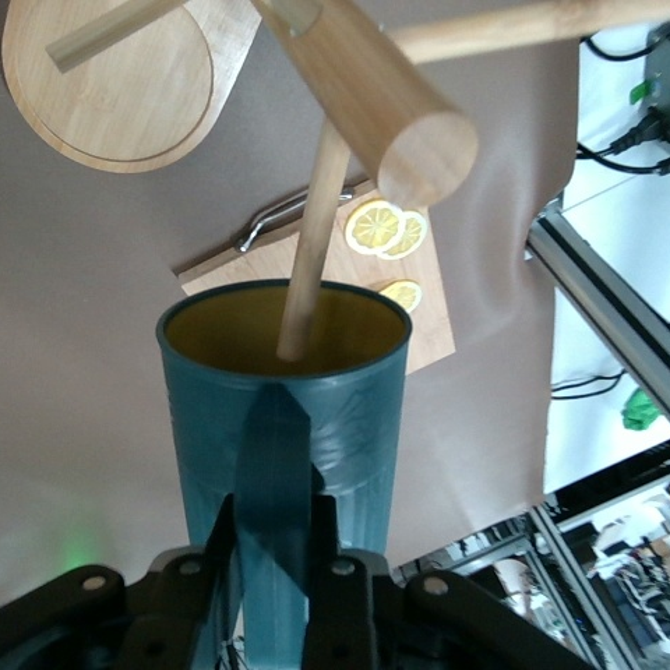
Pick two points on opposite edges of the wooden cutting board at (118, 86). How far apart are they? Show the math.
Actual size ≈ 14.0 cm
Edge pixels: (9, 86), (232, 86)
Size in the image = 232 - 9 = 223 px
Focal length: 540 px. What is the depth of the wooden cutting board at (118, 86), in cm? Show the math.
Distance from the camera = focal length * actual size / size in the image = 540 * 14.0 / 223 = 33.9 cm
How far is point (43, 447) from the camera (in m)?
0.63
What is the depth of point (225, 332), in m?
0.19
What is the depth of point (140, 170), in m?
0.40
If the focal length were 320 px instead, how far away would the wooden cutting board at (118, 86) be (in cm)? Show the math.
Distance from the camera = focal length * actual size / size in the image = 320 * 14.0 / 223 = 20.1 cm
